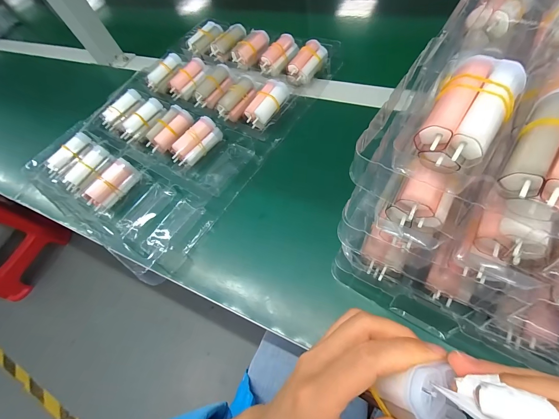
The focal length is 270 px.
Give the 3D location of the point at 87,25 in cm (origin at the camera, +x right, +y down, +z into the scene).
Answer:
(-33.7, -32.3, 47.0)

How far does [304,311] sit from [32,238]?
36.54 inches

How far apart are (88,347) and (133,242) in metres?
1.14

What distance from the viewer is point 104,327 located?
114.3 centimetres

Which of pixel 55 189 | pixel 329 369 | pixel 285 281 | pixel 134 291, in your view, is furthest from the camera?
pixel 134 291

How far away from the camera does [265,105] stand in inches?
13.42

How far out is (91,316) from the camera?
1089 millimetres

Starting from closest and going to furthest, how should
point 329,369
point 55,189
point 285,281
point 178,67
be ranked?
point 329,369, point 285,281, point 55,189, point 178,67

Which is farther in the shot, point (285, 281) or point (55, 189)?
point (55, 189)

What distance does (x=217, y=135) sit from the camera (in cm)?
34.9

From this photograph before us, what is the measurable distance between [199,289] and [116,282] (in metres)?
1.10

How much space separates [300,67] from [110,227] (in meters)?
0.32

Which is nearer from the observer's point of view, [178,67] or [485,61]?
[485,61]

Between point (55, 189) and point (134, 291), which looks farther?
point (134, 291)

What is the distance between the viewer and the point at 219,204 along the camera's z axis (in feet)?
1.02

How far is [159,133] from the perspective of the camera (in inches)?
13.64

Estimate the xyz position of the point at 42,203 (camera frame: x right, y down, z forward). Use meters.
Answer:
(-0.304, -0.008, 0.345)

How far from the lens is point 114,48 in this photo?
50.4cm

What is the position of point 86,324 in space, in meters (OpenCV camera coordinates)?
(-0.775, 0.461, 1.077)

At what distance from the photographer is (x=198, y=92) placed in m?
0.38

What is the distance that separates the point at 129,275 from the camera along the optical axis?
3.942 feet

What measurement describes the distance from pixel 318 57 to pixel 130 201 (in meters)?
0.32

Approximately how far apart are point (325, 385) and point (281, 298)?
0.12m
